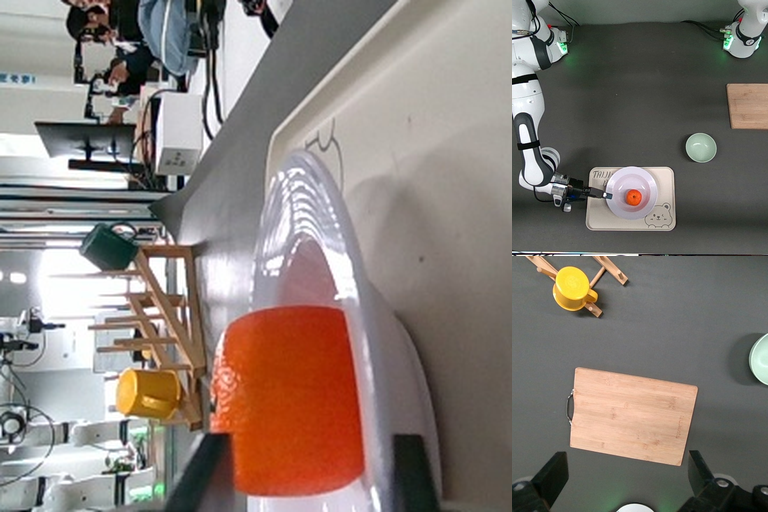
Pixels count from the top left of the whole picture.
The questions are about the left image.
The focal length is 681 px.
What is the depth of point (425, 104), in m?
0.219
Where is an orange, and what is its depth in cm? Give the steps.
Pixel: (292, 398)
Edges: (275, 308), (293, 496)
Size in the image = √((293 - 275)² + (496 - 308)²) = 189 px
Actual size ≈ 5.6 cm
Distance = focal length · actual size / size in the image = 681 · 5.6 / 189 = 20.2 cm
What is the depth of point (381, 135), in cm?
25.8
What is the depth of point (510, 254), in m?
0.169
